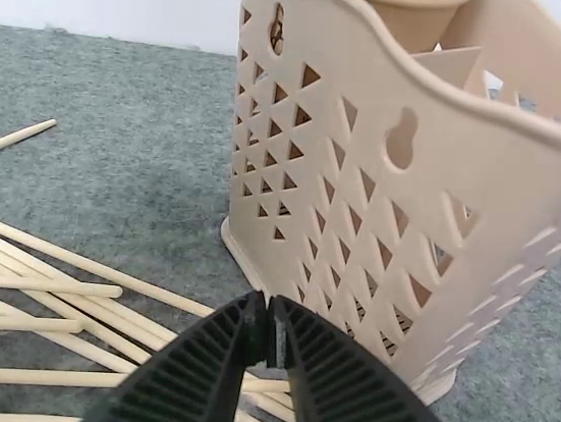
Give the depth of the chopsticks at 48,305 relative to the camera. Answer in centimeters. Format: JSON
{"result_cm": 21.4}
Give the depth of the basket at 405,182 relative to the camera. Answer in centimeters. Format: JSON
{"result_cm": 12.5}
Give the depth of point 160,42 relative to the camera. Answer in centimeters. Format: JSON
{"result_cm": 42.3}
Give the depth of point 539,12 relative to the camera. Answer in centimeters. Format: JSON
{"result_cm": 14.7}
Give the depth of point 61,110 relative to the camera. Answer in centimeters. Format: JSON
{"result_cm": 32.5}
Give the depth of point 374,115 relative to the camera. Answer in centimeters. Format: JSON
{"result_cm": 12.8}
